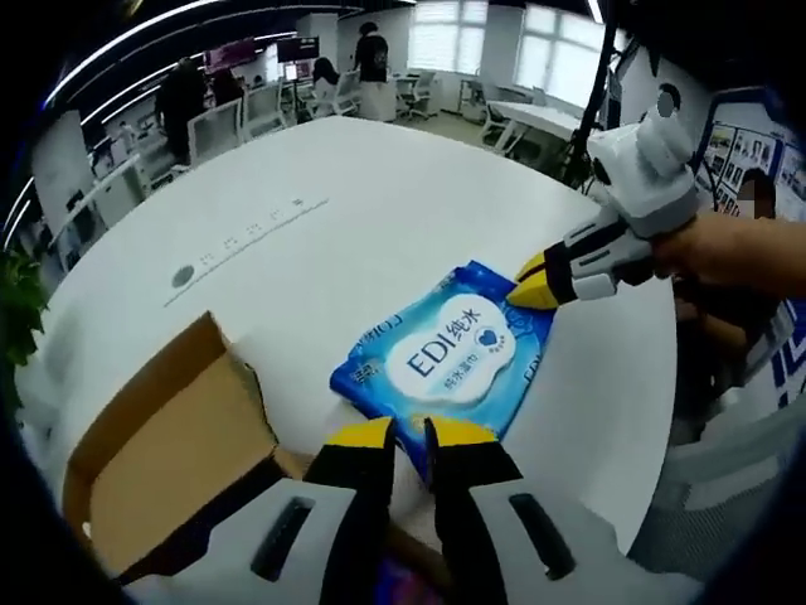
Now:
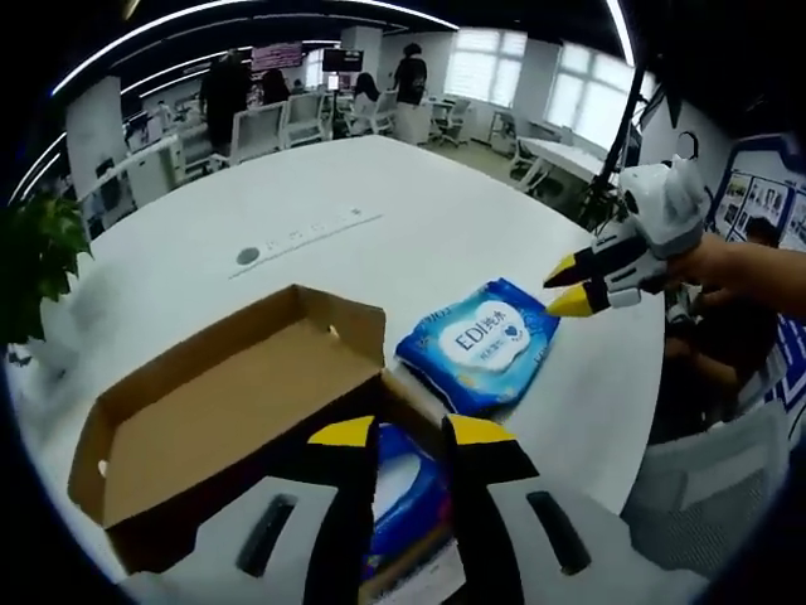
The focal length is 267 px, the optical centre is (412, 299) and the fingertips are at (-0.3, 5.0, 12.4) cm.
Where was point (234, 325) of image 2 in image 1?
[158, 370]
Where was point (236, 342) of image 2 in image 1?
[167, 385]
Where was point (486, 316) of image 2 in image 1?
[452, 320]
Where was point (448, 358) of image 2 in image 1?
[399, 392]
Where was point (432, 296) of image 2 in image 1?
[384, 296]
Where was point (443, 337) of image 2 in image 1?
[391, 360]
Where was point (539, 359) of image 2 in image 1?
[530, 375]
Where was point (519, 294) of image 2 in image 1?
[497, 280]
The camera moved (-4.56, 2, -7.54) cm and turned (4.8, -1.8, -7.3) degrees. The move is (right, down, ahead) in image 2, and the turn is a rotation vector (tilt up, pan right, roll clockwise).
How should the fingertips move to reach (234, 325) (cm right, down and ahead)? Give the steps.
Match in image 1: (158, 370)
Lens distortion: too large to triangulate
Estimated depth: about 22.4 cm
Right of the camera: about -17.8 cm
Down from the camera: about 2.6 cm
Offset = (right, down, depth) - fingertips = (-17.8, 2.6, 22.4) - (-0.3, 5.0, 12.4) = (-17.5, -2.4, 10.0) cm
Between the fingers? no
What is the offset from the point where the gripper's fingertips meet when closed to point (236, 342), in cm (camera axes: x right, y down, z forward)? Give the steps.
Match in image 1: (167, 385)
Lens distortion: too large to triangulate
Estimated depth: about 22.6 cm
Right of the camera: about -17.9 cm
Down from the camera: about 4.3 cm
Offset = (right, down, depth) - fingertips = (-17.9, 4.3, 22.6) - (-0.3, 5.0, 12.4) = (-17.6, -0.7, 10.2) cm
Between the fingers? no
